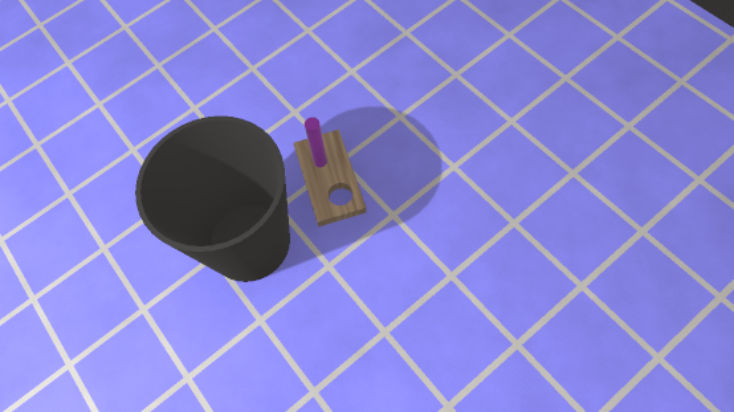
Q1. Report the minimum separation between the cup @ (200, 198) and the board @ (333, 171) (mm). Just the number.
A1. 20

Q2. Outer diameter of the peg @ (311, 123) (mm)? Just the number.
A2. 10

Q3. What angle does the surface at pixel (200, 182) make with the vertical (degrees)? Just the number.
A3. 8

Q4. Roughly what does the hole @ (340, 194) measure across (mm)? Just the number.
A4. 18

